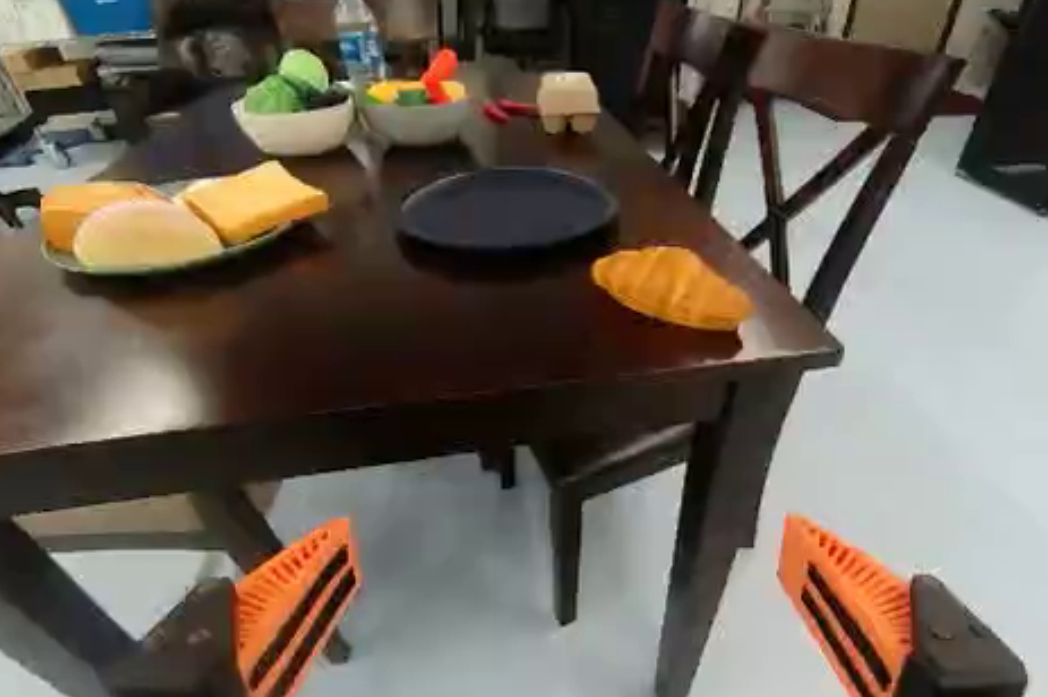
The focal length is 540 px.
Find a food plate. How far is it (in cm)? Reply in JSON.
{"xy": [166, 265], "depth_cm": 50.2}
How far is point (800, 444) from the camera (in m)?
1.370
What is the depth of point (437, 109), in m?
0.773
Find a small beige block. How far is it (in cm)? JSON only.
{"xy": [569, 98], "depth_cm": 85.5}
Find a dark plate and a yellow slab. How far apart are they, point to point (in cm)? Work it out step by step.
Dark plate: pixel (508, 213), depth ≈ 62.3 cm
Yellow slab: pixel (254, 198), depth ≈ 56.9 cm
Gap across the image ≈ 26.3 cm
Depth gap = 62.3 − 56.9 = 5.4 cm
Straight-line distance = √(gap across the image² + depth gap²) = √(26.3² + 5.4²) = 26.8 cm
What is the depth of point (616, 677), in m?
0.922
